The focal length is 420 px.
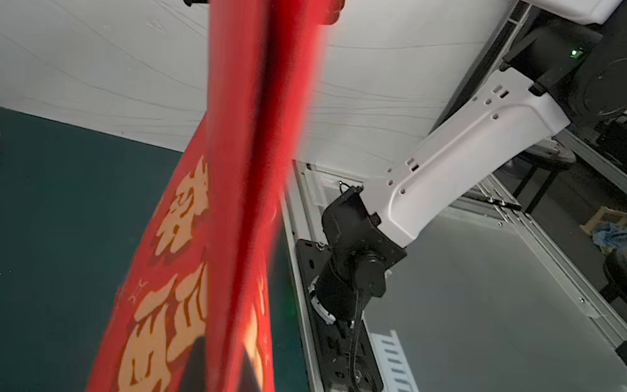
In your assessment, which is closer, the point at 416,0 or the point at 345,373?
the point at 345,373

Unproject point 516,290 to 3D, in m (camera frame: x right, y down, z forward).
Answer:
(0.309, 0.131, 0.802)

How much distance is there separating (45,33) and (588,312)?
3.208ft

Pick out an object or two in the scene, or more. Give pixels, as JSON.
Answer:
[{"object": "red paper bag", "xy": [250, 125]}]

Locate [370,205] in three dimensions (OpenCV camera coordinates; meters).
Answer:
(0.056, 0.006, 0.497)

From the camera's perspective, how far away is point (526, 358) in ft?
2.238

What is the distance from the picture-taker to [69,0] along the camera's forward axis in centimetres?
55.2

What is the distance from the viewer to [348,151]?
82.9 centimetres

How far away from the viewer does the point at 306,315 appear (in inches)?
21.92

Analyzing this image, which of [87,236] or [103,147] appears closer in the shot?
[87,236]

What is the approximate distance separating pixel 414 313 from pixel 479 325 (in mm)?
101

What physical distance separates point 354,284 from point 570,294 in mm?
511

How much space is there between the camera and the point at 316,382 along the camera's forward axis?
1.623 ft

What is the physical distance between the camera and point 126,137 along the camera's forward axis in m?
0.703

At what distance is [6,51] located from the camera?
572mm

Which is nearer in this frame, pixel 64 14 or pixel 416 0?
pixel 64 14

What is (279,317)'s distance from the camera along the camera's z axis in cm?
53.7

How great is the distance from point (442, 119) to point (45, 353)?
2.336ft
